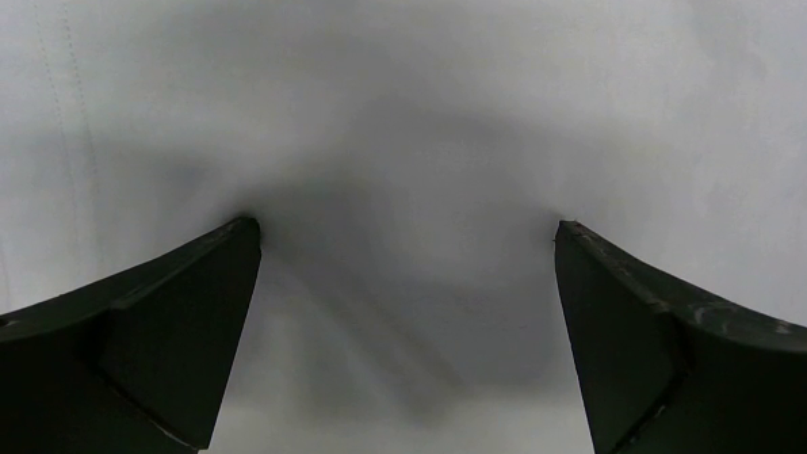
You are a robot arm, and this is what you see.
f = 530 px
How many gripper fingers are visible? Two fingers
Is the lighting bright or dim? Rather dim, with soft shadows
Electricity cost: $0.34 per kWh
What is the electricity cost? $0.34 per kWh
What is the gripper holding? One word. Nothing
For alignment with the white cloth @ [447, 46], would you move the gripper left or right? right
